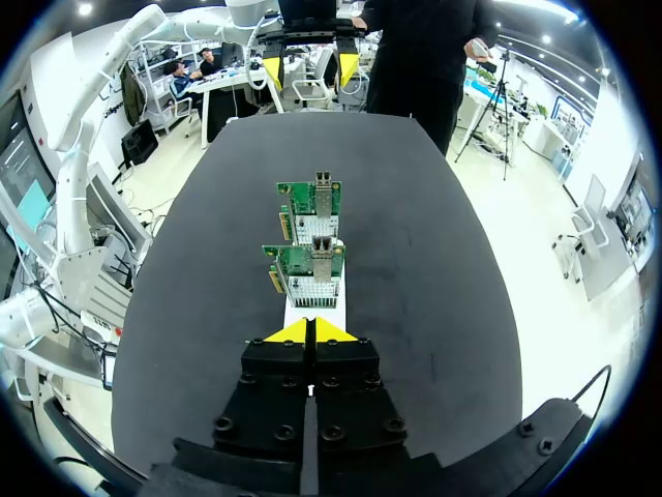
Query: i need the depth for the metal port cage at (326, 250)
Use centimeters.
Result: The metal port cage at (326, 250) sits about 15.9 centimeters away.
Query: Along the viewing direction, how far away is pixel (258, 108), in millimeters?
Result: Estimated at 2181 millimeters.
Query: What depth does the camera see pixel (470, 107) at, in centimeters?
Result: Somewhere near 195.3 centimeters.
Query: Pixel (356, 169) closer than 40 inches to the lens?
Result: Yes.
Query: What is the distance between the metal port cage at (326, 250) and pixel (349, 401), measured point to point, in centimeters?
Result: Roughly 10.8 centimeters.
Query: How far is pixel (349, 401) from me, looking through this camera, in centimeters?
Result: It's roughly 6.5 centimeters from the lens.
